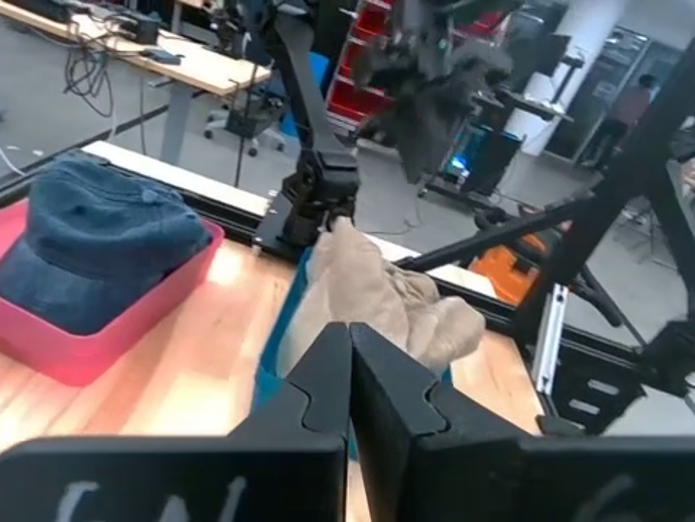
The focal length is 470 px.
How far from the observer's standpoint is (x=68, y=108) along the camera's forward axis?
314.2 centimetres

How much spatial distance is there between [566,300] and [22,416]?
671 millimetres

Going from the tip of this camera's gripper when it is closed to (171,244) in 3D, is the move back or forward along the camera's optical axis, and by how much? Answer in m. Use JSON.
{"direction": "forward", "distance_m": 0.332}

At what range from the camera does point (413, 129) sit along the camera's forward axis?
481mm

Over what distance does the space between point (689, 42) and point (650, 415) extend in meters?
2.46

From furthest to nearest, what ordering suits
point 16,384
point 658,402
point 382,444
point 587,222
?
point 658,402 → point 587,222 → point 16,384 → point 382,444

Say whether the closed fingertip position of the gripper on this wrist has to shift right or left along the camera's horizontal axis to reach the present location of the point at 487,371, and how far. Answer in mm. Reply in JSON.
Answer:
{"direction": "right", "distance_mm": 184}

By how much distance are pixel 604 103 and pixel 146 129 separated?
3981 mm

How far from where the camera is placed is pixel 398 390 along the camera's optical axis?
0.239 feet

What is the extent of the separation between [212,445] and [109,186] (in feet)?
1.73

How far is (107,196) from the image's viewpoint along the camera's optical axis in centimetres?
48.1

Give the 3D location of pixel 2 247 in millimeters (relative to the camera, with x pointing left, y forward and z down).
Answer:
(356, 450, -14)

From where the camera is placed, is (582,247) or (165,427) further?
(582,247)

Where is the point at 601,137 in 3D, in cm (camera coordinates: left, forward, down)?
(-233.2, 453.9, -114.4)

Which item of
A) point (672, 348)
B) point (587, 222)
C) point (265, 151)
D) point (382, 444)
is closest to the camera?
point (382, 444)

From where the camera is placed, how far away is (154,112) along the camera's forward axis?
10.747 ft

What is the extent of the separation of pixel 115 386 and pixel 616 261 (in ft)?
15.30

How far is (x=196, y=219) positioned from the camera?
459 millimetres

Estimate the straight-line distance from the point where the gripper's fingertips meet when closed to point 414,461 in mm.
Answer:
49

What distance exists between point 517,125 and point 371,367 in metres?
4.45

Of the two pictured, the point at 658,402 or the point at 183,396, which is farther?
the point at 658,402

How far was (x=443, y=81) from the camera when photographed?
0.45 m

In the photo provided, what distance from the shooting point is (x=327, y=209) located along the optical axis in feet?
2.22

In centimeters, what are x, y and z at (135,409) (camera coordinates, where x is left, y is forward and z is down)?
(18.5, 39.0, 12.9)

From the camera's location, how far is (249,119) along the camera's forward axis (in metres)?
2.10

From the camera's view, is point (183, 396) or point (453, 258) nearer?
point (183, 396)

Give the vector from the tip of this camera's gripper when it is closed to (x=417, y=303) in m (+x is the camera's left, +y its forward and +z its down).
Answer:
(-0.071, 0.383, 0.024)
